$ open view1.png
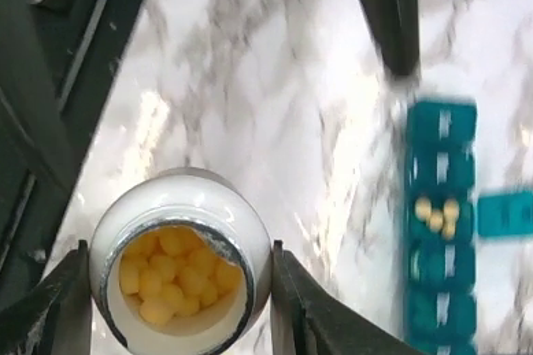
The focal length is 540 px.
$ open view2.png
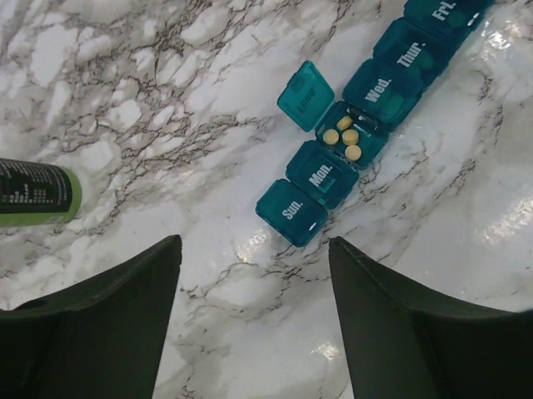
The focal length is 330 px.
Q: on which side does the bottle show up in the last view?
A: Left
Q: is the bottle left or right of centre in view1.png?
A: Left
